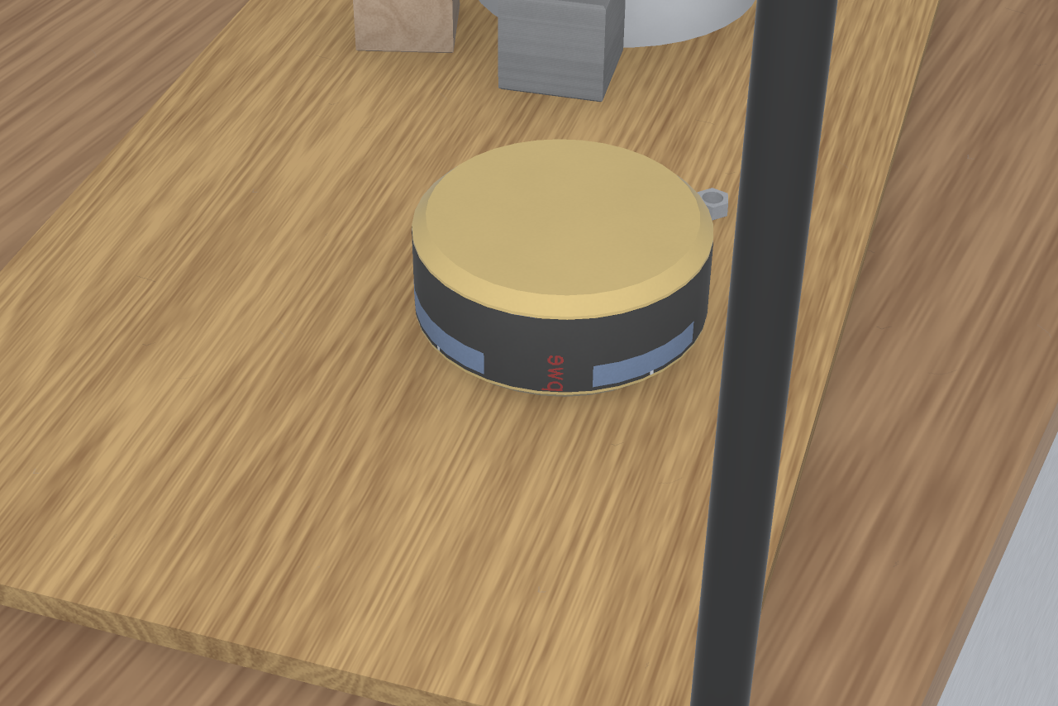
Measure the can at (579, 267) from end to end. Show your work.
Real span ≈ 8.2 cm
Opposite edges: (413, 267), (710, 267)
Span in pixels = 710 - 413 = 297 px
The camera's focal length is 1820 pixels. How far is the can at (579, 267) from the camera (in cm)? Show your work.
Distance = focal length * real span / span in pixels = 1820 * 8.2 / 297 = 50.2 cm
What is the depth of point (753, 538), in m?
0.352
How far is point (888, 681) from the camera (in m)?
0.433
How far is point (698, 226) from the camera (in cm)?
50.5
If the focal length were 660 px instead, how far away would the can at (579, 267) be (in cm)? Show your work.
Distance = focal length * real span / span in pixels = 660 * 8.2 / 297 = 18.2 cm
